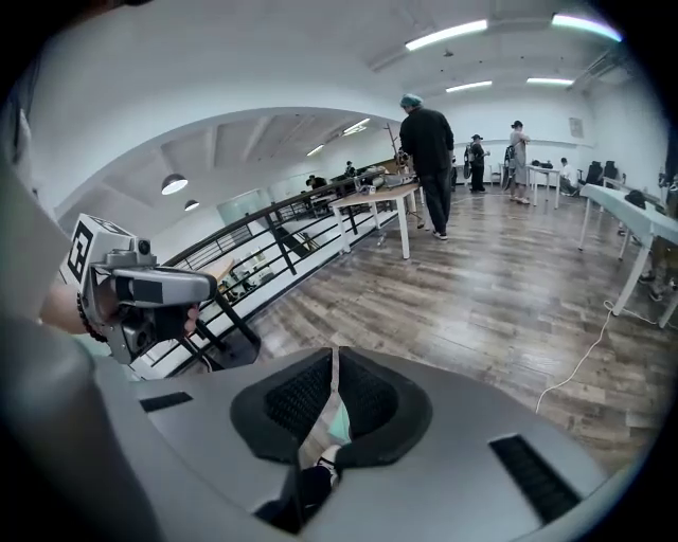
### Which is closer: the surface at column 207, row 212, the surface at column 285, row 351? Reply in plain English.
The surface at column 285, row 351, it seems.

### What's the camera depth reading for the surface at column 216, row 215? Reply in plain English.
It's roughly 5.42 meters from the lens.

### Which lies at the greater depth: the surface at column 429, row 317 or the surface at column 235, row 337? Reply in plain English.
The surface at column 235, row 337 lies farther out.

### Could you estimate how far the surface at column 372, row 307 is from the camera? Reply in plain English.
Roughly 1.30 meters from the viewpoint.

### i need the depth for the surface at column 287, row 299
Reply in plain English.
1.79 meters from the camera.

